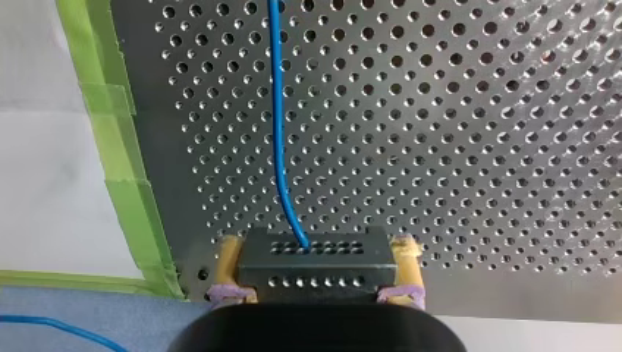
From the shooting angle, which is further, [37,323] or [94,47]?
[37,323]

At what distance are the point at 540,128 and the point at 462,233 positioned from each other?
0.109m

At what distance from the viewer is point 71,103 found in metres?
0.369

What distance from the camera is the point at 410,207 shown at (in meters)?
0.377

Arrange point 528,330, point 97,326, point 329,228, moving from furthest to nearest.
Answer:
point 97,326 → point 528,330 → point 329,228

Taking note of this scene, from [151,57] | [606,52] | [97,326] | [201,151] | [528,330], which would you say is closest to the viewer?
[606,52]

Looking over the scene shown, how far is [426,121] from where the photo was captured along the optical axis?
333 millimetres

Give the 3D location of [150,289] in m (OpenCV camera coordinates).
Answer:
(-0.179, 0.112, 0.489)

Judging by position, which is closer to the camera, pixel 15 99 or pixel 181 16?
pixel 181 16

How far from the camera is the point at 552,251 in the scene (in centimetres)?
38.2

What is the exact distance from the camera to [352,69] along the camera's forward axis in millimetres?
319

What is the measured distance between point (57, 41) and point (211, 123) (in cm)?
13.0

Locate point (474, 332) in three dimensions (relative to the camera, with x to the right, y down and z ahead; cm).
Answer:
(16.5, 14.6, 45.1)

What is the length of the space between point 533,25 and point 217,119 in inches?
9.30

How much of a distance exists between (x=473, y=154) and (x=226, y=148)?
19.8 centimetres

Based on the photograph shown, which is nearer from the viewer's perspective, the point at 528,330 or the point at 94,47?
the point at 94,47

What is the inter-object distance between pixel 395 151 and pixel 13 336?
0.546m

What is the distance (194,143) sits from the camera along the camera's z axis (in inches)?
14.61

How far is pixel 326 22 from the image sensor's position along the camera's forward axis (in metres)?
0.304

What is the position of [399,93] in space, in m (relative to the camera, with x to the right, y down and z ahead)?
(0.064, -0.070, 0.323)

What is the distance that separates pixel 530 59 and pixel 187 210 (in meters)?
0.307

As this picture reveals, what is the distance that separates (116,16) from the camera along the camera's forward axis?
322 millimetres

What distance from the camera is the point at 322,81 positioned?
1.071 feet
